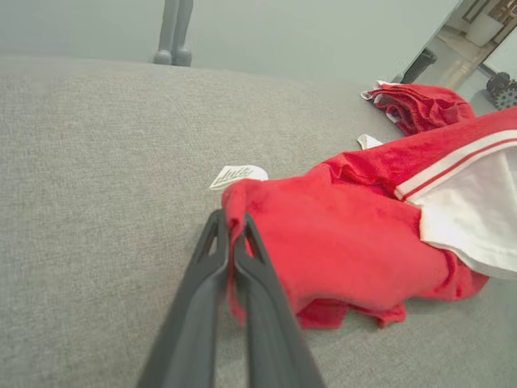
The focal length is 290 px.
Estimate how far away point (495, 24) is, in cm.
325.7
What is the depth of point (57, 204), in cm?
18.1
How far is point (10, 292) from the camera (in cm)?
14.6
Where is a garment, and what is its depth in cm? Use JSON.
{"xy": [340, 216], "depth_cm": 18.7}
